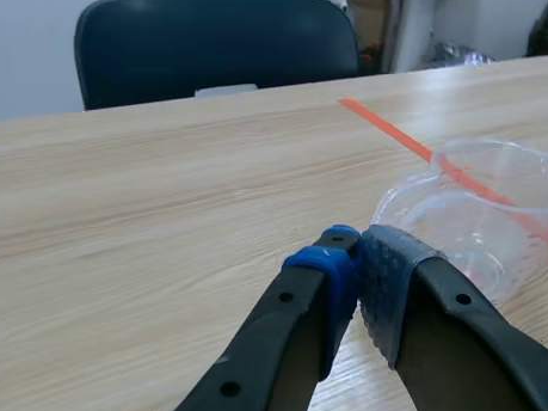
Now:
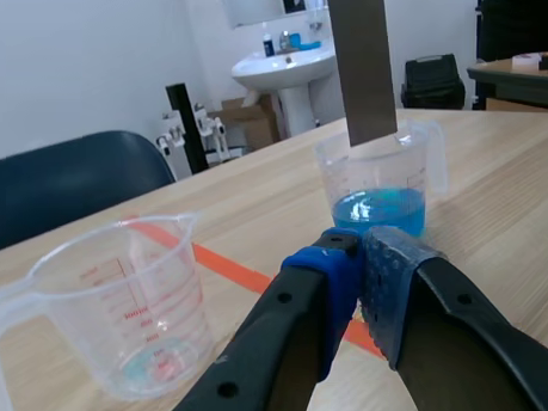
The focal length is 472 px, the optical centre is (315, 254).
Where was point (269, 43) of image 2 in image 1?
out of view
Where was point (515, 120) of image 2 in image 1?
out of view
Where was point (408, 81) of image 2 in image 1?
[547, 20]
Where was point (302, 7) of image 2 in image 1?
out of view
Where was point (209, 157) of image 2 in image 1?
hidden
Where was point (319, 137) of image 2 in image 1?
[516, 72]
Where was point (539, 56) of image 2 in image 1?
out of view
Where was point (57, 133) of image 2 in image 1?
out of view
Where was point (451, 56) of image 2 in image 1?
out of view
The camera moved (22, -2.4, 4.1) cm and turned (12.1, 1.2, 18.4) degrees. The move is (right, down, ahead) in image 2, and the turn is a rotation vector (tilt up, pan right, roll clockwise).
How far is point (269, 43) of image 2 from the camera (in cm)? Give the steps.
Same point in image 1: out of view, so can't triangulate
Depth ≈ 249.2 cm
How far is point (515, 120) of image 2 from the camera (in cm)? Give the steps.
Same point in image 1: out of view, so can't triangulate
Depth ≈ 68.0 cm
